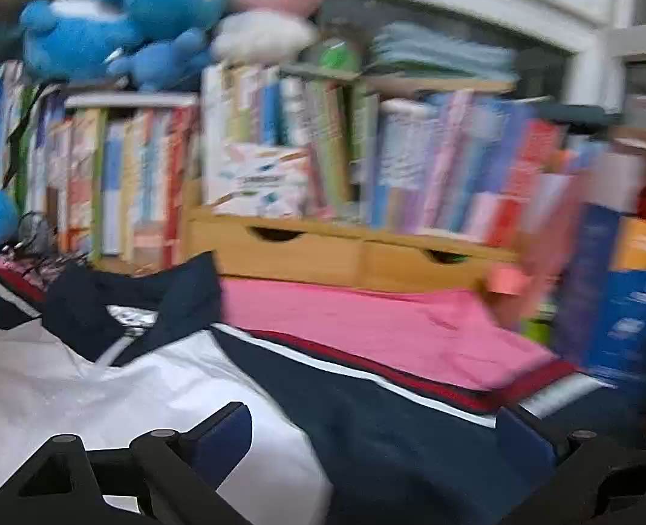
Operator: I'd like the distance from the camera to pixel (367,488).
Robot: roughly 227 millimetres
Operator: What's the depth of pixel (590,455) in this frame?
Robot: roughly 74 millimetres
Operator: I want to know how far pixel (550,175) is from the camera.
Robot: roughly 587 millimetres
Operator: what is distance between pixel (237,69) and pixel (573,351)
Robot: roughly 568 millimetres
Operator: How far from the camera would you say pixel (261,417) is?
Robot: roughly 285 millimetres
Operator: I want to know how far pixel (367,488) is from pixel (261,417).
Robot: roughly 89 millimetres
